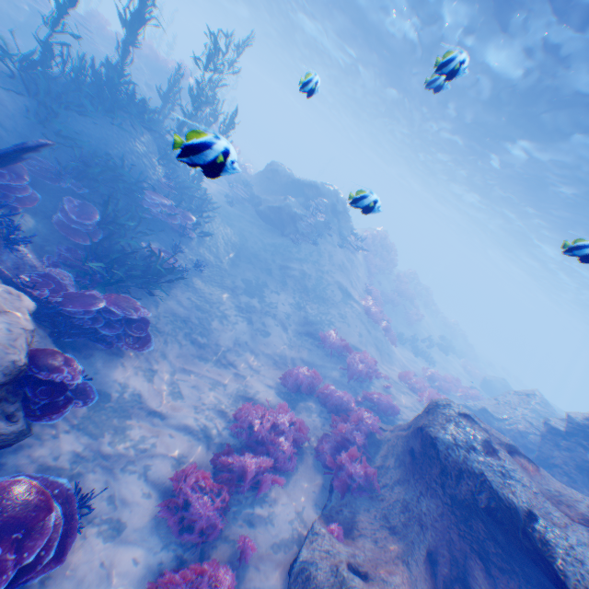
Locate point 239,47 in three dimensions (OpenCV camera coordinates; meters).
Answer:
(-2.48, -11.21, 13.36)

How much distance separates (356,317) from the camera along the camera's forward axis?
15734mm

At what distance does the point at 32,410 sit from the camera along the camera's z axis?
4.43 m

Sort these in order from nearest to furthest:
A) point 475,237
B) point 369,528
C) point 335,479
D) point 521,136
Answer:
point 369,528 < point 335,479 < point 521,136 < point 475,237

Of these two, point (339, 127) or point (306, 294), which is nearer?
point (306, 294)

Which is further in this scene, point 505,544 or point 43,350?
point 505,544

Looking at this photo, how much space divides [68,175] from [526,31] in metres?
15.8

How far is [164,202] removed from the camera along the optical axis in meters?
11.0

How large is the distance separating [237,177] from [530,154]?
17.4 m

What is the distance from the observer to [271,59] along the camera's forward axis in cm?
4259

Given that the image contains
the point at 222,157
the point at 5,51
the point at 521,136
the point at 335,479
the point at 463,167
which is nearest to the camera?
the point at 222,157

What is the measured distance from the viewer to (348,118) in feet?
131

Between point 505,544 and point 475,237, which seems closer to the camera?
point 505,544

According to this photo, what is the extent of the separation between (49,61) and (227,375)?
34.0 feet

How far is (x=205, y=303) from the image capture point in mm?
10797

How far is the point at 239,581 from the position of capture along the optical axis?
5035 millimetres

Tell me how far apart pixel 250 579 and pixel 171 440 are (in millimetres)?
3114

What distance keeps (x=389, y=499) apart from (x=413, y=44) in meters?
20.3

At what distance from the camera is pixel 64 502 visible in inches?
178

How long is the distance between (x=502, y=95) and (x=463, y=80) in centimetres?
224

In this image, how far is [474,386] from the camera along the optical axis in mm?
23188

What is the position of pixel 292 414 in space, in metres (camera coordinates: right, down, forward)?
(-0.07, 3.43, 8.41)

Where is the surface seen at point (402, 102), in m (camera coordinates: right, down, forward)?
(8.41, -14.91, 22.89)
